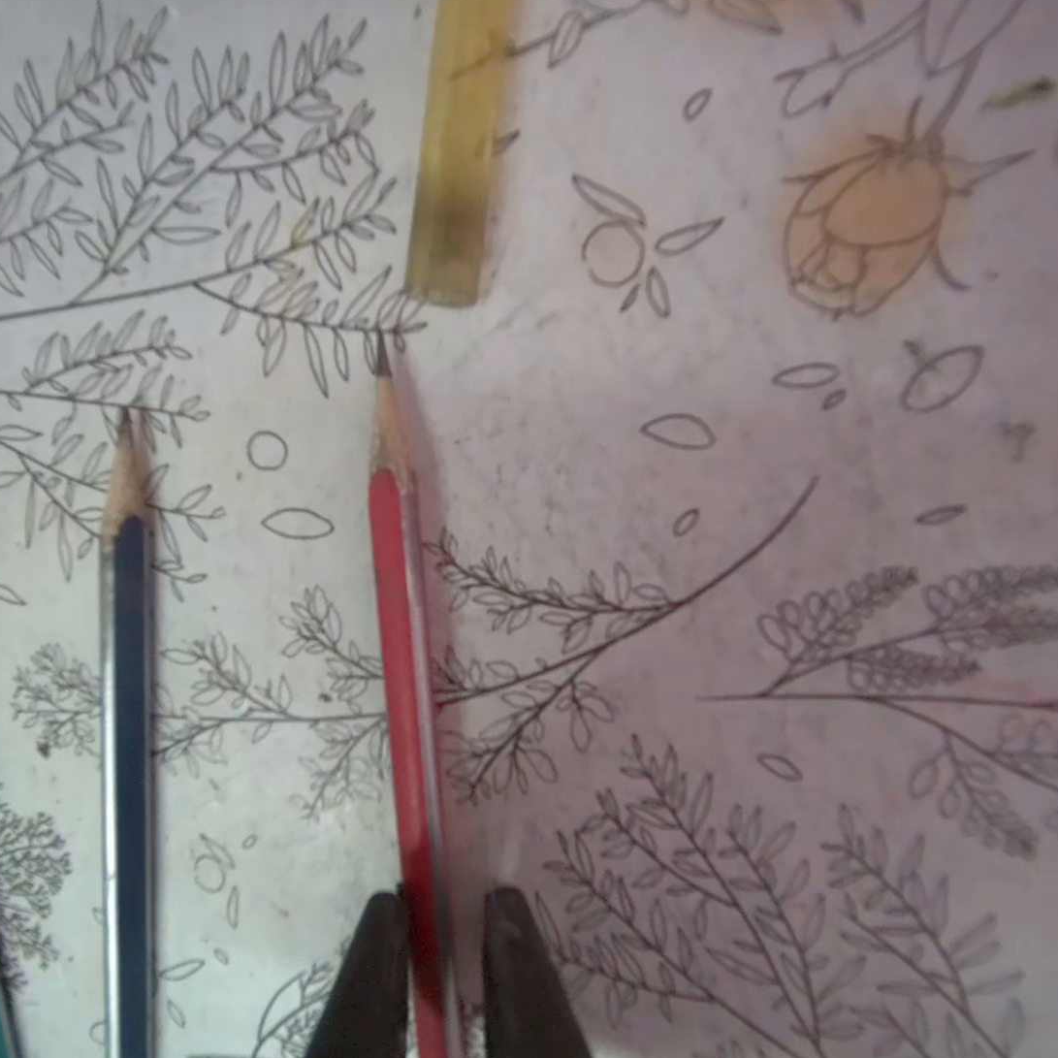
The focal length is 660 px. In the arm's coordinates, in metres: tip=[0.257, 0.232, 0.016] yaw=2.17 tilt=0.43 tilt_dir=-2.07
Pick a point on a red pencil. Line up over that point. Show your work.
Red pencil: pixel (396, 650)
Where the gripper would land: (450, 920)
Offset right in the picture ≈ -0.008 m
Offset up in the picture ≈ 0.038 m
Picture right, in the arm's axes = (cos(yaw), sin(yaw)) = (cos(2.17), sin(2.17)) = (-0.564, 0.826)
Picture up, in the arm's axes = (-sin(yaw), cos(yaw)) = (-0.826, -0.564)
Move = offset right · picture right + offset up · picture up = -0.008 · (-0.564, 0.826) + 0.038 · (-0.826, -0.564) = (-0.027, -0.028) m
Goal = tip + move = (0.257, 0.232) + (-0.027, -0.028) = (0.230, 0.204) m
Distance to move = √((-0.027)² + (-0.028)²) = 0.039 m
Lined up before moving (within 0.02 m)? 0.039 ≥ 0.02, so no
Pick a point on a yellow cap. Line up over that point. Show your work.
Yellow cap: pixel (454, 155)
Where the gripper would land: (450, 920)
Offset right in the picture ≈ 0.000 m
Offset up in the picture ≈ 0.102 m
Picture right, in the arm's axes = (cos(yaw), sin(yaw)) = (cos(2.17), sin(2.17)) = (-0.564, 0.826)
Picture up, in the arm's axes = (-sin(yaw), cos(yaw)) = (-0.826, -0.564)
Move = offset right · picture right + offset up · picture up = 0.000 · (-0.564, 0.826) + 0.102 · (-0.826, -0.564) = (-0.084, -0.058) m
Goal = tip + move = (0.257, 0.232) + (-0.084, -0.058) = (0.173, 0.174) m
Distance to move = √((-0.084)² + (-0.058)²) = 0.102 m
Lined up before moving (within 0.02 m)? 0.102 ≥ 0.02, so no
